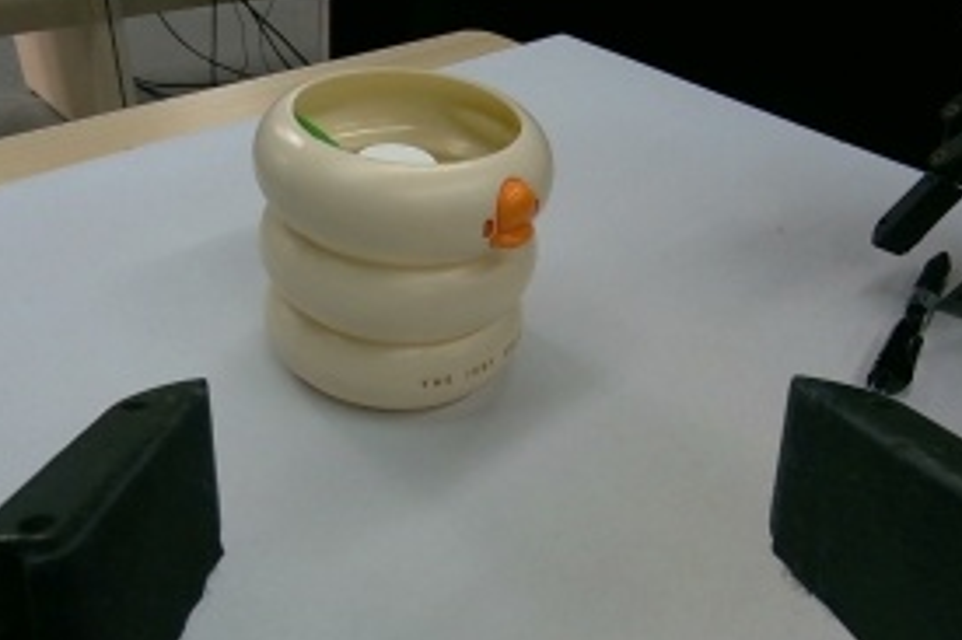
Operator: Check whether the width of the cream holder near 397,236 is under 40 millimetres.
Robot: no
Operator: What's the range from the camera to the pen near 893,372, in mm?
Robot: 320
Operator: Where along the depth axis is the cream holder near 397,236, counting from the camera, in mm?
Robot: 230
